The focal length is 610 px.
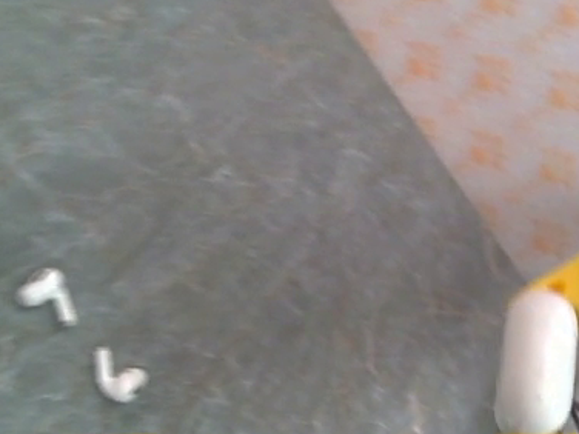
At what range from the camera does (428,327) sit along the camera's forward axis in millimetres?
551

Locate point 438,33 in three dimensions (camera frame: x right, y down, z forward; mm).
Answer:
(190, -234, 763)

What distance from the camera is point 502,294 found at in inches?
26.51

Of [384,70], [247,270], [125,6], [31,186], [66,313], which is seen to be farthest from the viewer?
[384,70]

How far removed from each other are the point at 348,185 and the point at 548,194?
0.307 metres

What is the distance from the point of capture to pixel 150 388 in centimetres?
35.4

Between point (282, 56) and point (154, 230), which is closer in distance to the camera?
point (154, 230)

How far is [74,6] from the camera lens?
1.573 feet

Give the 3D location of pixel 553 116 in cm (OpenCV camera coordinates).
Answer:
(32.0, -12.3, 70.8)

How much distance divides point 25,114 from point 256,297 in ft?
0.625

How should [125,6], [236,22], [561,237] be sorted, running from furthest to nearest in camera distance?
[561,237] → [236,22] → [125,6]

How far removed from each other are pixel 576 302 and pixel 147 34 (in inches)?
16.77

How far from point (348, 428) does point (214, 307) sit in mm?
131

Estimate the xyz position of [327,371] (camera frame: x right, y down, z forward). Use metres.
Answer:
(0.028, 0.115, 0.446)

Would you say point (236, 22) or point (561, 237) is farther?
point (561, 237)

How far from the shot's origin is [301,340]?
0.445 meters

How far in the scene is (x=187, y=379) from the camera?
1.220 feet

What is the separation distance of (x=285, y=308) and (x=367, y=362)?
0.084m

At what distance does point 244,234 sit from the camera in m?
0.465

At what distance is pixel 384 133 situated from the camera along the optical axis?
2.255ft

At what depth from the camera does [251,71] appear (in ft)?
1.916

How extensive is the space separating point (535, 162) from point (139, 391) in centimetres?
57.6
